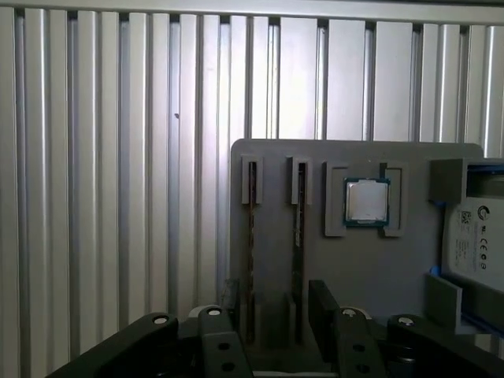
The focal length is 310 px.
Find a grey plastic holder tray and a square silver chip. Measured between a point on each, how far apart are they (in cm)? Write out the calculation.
Grey plastic holder tray: pixel (373, 269), depth ≈ 25.1 cm
Square silver chip: pixel (366, 206), depth ≈ 23.7 cm
Offset across the image ≈ 5.3 cm
Depth offset = 25.1 − 23.7 = 1.4 cm
Total distance = √(offset across the image² + depth offset²) = √(5.3² + 1.4²) = 5.5 cm
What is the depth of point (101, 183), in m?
0.248
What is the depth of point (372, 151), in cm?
24.7
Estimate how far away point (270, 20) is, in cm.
24.8
